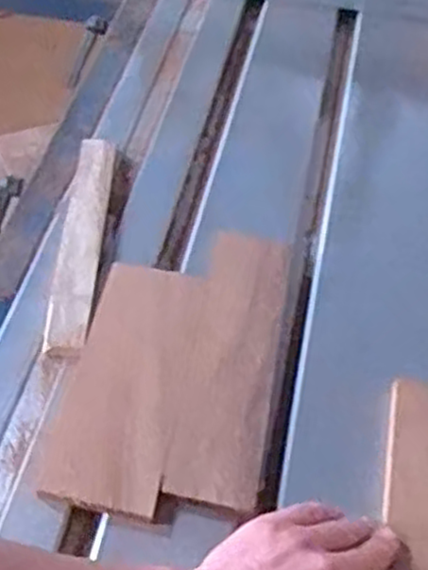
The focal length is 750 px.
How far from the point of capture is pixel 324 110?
79.1cm

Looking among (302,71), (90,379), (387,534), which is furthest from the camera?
(302,71)

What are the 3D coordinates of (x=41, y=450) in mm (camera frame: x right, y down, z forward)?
(-121, 116, 508)

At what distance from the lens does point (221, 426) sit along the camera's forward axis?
52.4cm

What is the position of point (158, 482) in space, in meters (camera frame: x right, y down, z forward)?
(-0.038, 0.132, 0.493)

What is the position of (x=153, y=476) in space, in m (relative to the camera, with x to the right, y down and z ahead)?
(-0.041, 0.129, 0.495)

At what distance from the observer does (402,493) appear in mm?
506

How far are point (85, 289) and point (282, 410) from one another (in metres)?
0.18

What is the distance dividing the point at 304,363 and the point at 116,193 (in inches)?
9.14

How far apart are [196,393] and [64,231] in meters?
0.20

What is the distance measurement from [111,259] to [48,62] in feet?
2.81

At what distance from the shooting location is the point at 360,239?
67.8 cm

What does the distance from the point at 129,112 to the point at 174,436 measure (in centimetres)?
37.7

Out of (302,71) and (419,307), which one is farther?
(302,71)

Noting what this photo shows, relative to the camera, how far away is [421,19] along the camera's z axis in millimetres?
910

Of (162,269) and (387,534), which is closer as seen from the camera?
(387,534)

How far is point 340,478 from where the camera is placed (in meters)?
0.51

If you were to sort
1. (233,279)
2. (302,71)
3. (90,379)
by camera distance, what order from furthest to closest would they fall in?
(302,71) → (233,279) → (90,379)

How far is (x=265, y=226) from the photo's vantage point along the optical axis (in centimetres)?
67.1

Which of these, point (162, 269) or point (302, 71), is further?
point (302, 71)

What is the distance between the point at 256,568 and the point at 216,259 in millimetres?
291

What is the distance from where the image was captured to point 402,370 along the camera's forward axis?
580 mm

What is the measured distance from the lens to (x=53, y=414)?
1.725ft
